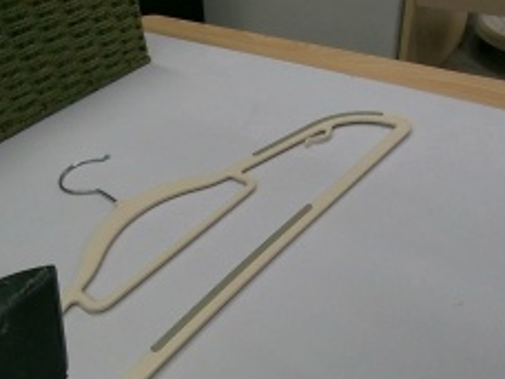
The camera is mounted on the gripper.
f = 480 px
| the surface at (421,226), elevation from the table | 0.0 cm |
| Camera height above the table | 21.5 cm |
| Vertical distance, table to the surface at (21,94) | 3.1 cm |
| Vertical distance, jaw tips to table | 13.1 cm |
